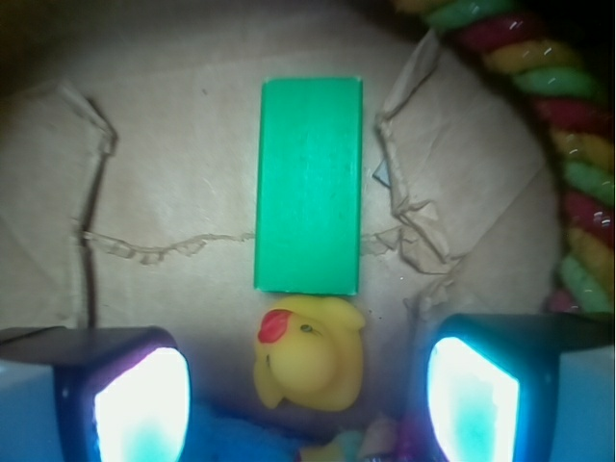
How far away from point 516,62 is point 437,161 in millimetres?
33

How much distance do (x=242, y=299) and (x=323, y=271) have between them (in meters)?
0.03

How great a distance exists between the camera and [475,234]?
94mm

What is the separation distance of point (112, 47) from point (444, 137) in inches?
4.78

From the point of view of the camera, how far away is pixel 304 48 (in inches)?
4.12

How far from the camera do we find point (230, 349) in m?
0.10

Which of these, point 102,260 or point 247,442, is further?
point 102,260

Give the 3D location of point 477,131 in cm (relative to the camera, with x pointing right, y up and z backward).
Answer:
(5.7, 3.2, -9.5)

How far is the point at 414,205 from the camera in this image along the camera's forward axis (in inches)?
3.75

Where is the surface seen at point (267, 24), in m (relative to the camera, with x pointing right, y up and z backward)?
(-0.009, 0.072, -0.105)

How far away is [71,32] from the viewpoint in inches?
4.31

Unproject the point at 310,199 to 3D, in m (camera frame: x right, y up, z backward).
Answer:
(0.005, 0.010, -0.086)

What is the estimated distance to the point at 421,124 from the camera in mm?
97

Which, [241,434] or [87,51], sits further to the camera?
[87,51]

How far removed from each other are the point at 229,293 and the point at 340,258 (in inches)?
1.55

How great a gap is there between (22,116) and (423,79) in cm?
14.8

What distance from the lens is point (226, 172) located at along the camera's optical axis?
10.6 centimetres

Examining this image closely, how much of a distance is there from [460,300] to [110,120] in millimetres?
132

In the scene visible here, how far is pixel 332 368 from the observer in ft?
0.26

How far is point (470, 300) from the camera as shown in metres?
0.09
